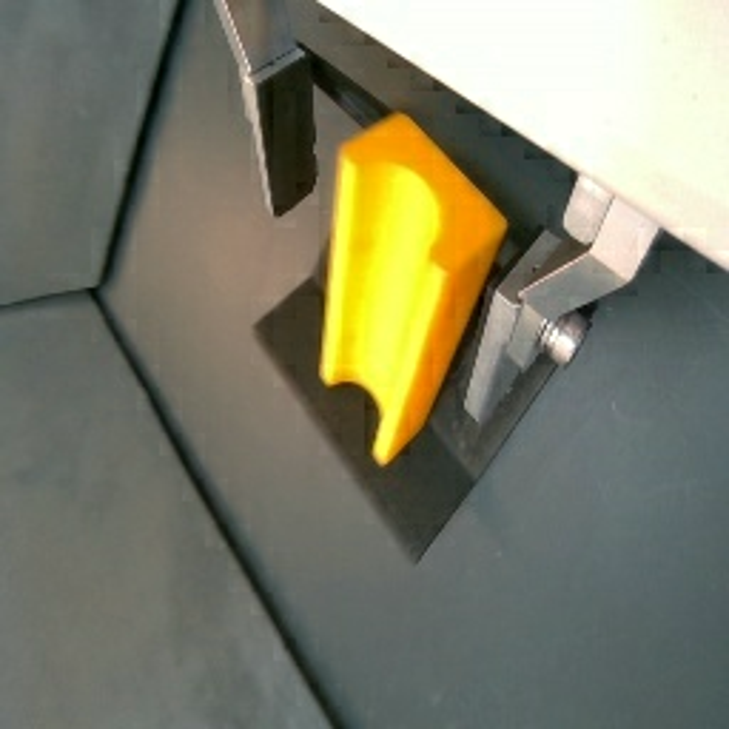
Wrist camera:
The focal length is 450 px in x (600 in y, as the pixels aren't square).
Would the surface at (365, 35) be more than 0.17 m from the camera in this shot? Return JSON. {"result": true}
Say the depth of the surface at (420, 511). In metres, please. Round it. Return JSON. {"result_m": 0.20}
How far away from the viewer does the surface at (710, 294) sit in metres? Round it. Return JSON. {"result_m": 0.16}
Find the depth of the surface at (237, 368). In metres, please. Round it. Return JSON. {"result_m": 0.29}
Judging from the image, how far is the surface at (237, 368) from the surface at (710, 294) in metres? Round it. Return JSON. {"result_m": 0.25}
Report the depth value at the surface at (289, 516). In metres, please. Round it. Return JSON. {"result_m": 0.28}
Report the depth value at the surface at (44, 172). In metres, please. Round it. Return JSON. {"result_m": 0.32}
